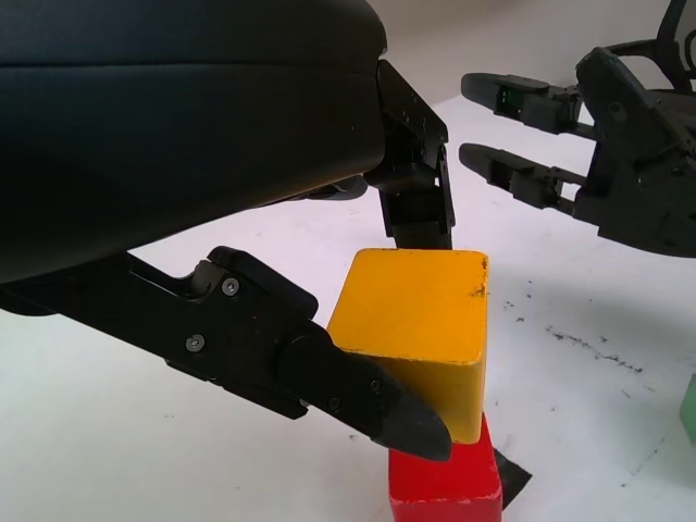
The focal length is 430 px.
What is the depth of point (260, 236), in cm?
35.9
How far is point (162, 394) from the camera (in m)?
0.260
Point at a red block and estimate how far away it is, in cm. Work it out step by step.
Pixel: (446, 491)
Edges: (388, 469), (498, 469)
Apparent span = 498 - 388 = 110 px
Actual span ~ 4.5 cm
Distance = focal length * actual span / apparent span = 430 * 4.5 / 110 = 17.6 cm
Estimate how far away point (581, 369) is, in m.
0.247
